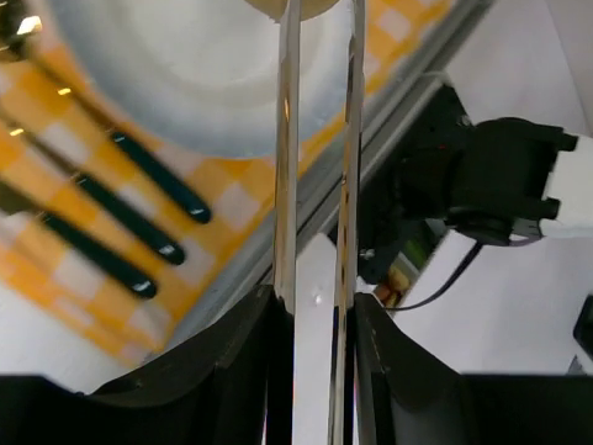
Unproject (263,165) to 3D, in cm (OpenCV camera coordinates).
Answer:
(-2.3, -4.0, 34.7)

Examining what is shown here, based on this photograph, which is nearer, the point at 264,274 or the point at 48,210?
the point at 48,210

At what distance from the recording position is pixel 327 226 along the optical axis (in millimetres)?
397

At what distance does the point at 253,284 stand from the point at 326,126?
0.427 feet

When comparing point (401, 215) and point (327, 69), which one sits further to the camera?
point (401, 215)

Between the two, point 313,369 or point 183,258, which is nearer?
point 183,258

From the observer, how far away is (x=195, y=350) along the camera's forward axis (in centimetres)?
9.5

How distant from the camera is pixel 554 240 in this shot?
0.61 meters

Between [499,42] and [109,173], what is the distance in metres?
0.41

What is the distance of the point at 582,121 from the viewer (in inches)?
23.91

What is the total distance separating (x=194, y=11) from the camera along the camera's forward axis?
12.36 inches

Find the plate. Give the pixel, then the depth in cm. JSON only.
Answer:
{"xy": [184, 56], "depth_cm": 31.3}

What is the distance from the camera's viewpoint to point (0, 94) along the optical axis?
26.7 cm

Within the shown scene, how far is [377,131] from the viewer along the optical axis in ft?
1.44

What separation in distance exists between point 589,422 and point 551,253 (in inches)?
26.25

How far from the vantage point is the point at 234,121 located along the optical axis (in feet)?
1.02

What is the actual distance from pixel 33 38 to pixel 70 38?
3.4 centimetres

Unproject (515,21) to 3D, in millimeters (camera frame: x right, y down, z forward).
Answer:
(234, -214, 507)
